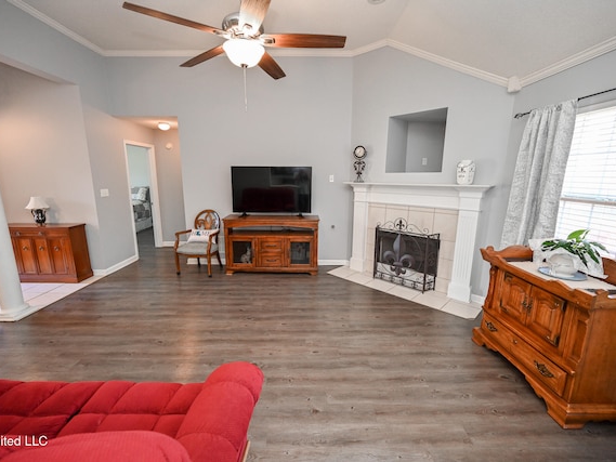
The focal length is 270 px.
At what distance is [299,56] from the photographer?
3927 millimetres

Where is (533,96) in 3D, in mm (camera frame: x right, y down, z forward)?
(2074, -1241, 2591)

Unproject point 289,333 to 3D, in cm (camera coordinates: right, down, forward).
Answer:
(-18, 96, 254)

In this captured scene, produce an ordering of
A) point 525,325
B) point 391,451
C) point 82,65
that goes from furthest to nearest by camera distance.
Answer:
point 82,65 > point 525,325 > point 391,451

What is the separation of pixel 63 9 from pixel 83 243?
2.77m

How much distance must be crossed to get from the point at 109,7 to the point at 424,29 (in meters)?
3.37

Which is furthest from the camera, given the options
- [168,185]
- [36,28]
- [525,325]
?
[168,185]

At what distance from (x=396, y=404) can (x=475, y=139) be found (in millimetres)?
2789

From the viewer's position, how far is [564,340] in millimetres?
1682

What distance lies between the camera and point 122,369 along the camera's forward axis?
6.57ft

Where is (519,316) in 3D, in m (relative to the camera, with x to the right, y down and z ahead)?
(1.54, 0.63, 2.05)

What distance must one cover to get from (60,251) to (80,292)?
2.29 ft

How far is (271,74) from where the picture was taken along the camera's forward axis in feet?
9.09

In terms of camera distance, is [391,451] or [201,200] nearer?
[391,451]

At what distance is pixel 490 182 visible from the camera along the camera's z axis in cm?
301

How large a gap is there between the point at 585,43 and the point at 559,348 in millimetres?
2201

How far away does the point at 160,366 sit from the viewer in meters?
2.06

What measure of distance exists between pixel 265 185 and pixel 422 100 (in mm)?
2353

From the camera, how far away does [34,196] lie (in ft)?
11.9

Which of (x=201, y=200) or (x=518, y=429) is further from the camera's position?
(x=201, y=200)

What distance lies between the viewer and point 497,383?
1985 mm

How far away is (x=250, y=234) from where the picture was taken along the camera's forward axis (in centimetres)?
401

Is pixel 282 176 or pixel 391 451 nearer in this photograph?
pixel 391 451
